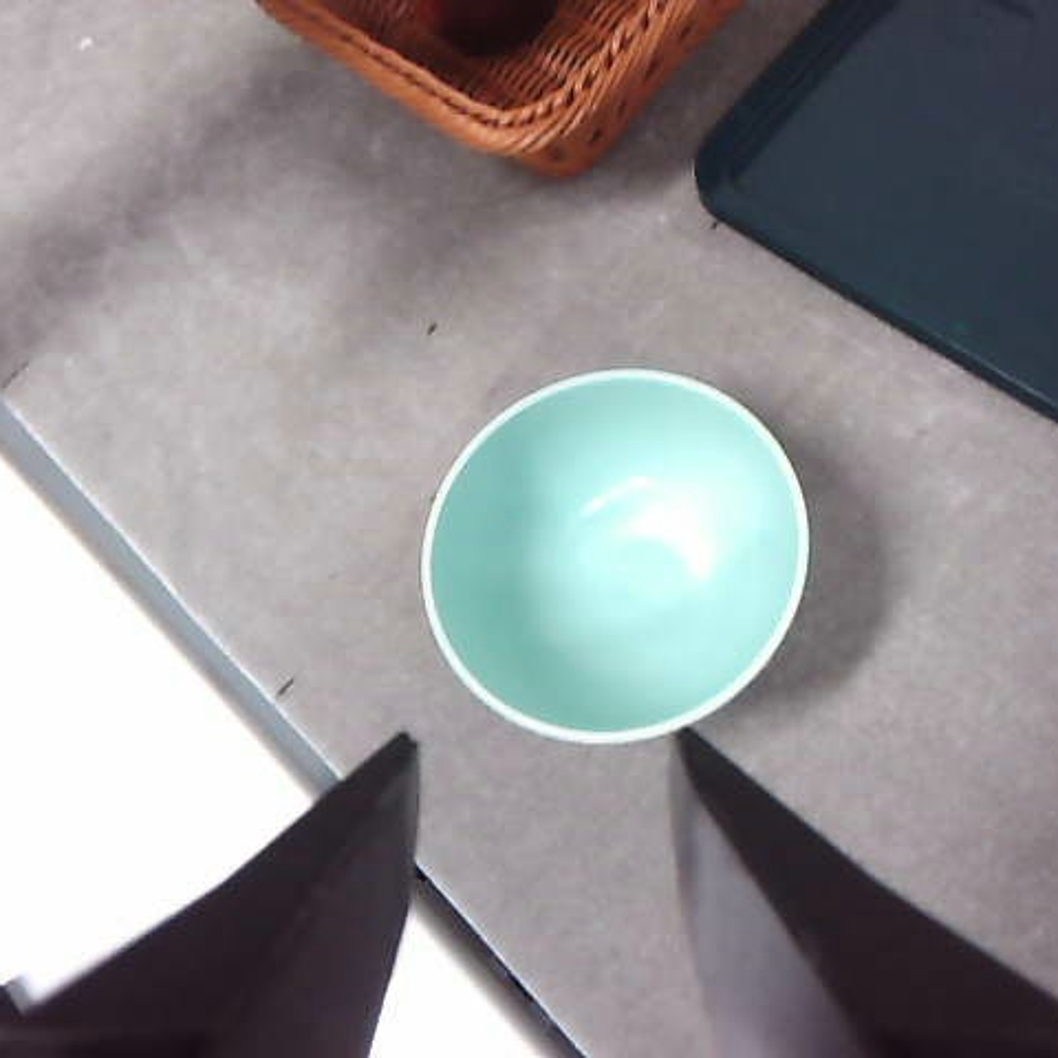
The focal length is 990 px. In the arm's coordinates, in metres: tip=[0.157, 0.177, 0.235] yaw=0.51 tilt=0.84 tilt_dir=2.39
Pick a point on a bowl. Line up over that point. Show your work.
Bowl: pixel (616, 554)
Spot straight below the gripper: (755, 888)
Error right in the image ≈ -0.039 m
Error up in the image ≈ 0.112 m
Image right, in the arm's axes = (cos(yaw), sin(yaw)) = (cos(0.51), sin(0.51)) = (0.873, 0.488)
Image up, in the arm's axes = (-sin(yaw), cos(yaw)) = (-0.488, 0.873)
Move = error right × image right + error up × image up = -0.039 × (0.873, 0.488) + 0.112 × (-0.488, 0.873) = (-0.089, 0.079) m
Target = tip + move = (0.157, 0.177) + (-0.089, 0.079) = (0.068, 0.256) m
Distance to move = √((-0.089)² + 0.079²) = 0.119 m
Lined up before the move (within 0.02 m)? 0.119 ≥ 0.02, so no
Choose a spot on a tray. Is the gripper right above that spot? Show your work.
Tray: pixel (1008, 199)
Spot straight below the gripper: (755, 888)
Error right in the image ≈ 0.110 m
Error up in the image ≈ 0.231 m
Image right, in the arm's axes = (cos(yaw), sin(yaw)) = (cos(0.51), sin(0.51)) = (0.873, 0.488)
Image up, in the arm's axes = (-sin(yaw), cos(yaw)) = (-0.488, 0.873)
Move = error right × image right + error up × image up = 0.110 × (0.873, 0.488) + 0.231 × (-0.488, 0.873) = (-0.017, 0.255) m
Target = tip + move = (0.157, 0.177) + (-0.017, 0.255) = (0.140, 0.432) m
Distance to move = √((-0.017)² + 0.255²) = 0.256 m
Lined up (within 0.02 m)? 0.256 ≥ 0.02, so no
